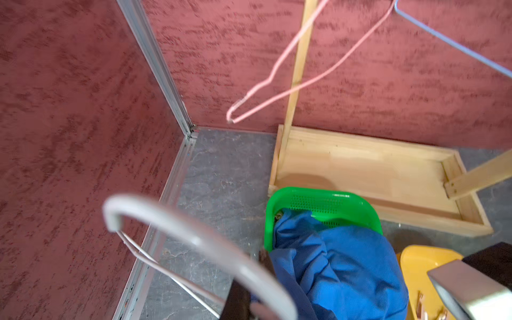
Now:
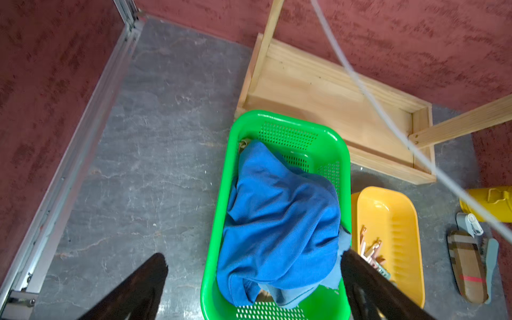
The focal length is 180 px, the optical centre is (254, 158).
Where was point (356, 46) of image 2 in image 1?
[361, 118]
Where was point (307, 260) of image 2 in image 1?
out of view
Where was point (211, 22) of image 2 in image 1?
[243, 122]
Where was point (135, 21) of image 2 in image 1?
[191, 133]
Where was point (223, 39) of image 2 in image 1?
[252, 132]
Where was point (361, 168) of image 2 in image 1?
[399, 225]
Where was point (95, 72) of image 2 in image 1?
[166, 173]
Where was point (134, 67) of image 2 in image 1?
[192, 166]
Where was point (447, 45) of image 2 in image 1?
[447, 104]
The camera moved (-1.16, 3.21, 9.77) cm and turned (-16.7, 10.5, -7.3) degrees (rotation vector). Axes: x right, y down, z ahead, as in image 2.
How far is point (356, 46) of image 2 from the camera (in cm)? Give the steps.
Match in image 1: (361, 118)
Lens distortion: small, but non-square pixels can throw off triangulation
Depth by eye: about 49.3 cm
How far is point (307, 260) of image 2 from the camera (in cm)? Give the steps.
Match in image 1: out of view, so can't triangulate
Depth by eye: about 26.4 cm
